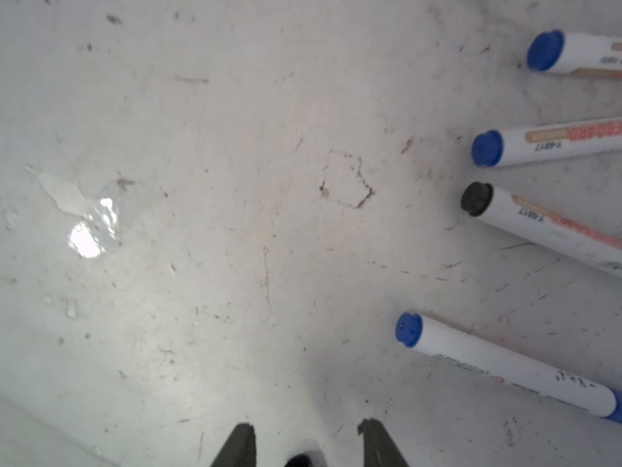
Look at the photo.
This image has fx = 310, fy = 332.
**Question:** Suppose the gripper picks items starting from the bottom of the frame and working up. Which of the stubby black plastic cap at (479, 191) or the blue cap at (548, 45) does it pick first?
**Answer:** the stubby black plastic cap

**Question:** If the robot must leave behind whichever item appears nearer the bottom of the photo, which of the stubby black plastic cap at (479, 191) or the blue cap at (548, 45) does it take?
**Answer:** the blue cap

